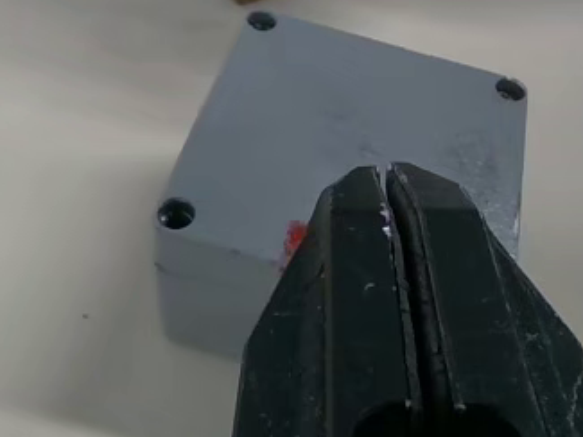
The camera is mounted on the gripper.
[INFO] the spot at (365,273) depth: 2.7 in
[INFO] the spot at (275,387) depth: 2.5 in
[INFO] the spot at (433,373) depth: 2.4 in
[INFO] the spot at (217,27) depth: 10.0 in
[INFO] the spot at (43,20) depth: 9.7 in
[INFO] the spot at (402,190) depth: 3.2 in
